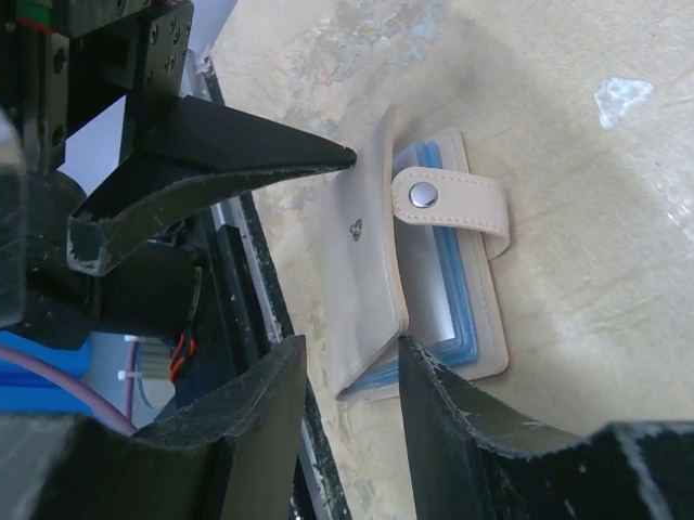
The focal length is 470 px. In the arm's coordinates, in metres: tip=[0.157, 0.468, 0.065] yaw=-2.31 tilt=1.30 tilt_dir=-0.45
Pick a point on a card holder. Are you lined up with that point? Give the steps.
Card holder: pixel (440, 205)
Where the gripper would land if lowered straight down: (446, 366)
Gap right in the image: about 0.025 m
Gap up in the image: about 0.048 m
Image right, in the arm's axes = (cos(yaw), sin(yaw)) = (cos(-2.31), sin(-2.31)) = (-0.674, -0.739)
Image up, in the arm's axes = (-sin(yaw), cos(yaw)) = (0.739, -0.674)
Move = gap right * image right + gap up * image up = 0.025 * (-0.674, -0.739) + 0.048 * (0.739, -0.674) = (0.019, -0.051) m
New position = tip + move = (0.157, 0.468) + (0.019, -0.051) = (0.176, 0.417) m
Length of the move = sqrt(0.019^2 + (-0.051)^2) = 0.054 m
Lined up (within 0.02 m)? 0.054 >= 0.02, so no
